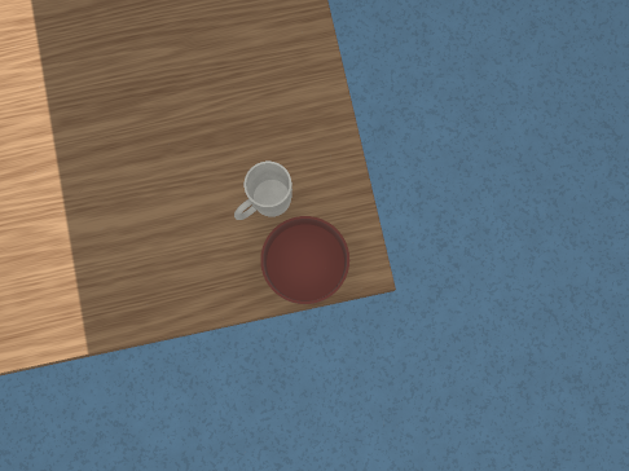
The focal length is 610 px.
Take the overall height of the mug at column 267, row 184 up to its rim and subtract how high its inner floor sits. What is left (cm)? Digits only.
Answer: 7
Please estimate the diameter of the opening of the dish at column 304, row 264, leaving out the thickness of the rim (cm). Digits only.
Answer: 13
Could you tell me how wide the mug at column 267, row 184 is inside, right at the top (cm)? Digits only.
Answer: 7
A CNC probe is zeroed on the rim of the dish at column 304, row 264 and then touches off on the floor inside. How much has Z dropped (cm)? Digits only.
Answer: 3
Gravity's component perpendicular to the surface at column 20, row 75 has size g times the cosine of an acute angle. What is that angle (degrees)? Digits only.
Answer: 0
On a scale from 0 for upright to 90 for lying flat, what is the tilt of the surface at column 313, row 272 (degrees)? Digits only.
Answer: 90
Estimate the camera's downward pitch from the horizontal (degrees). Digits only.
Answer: 78
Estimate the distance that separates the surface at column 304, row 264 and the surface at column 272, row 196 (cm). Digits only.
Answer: 13
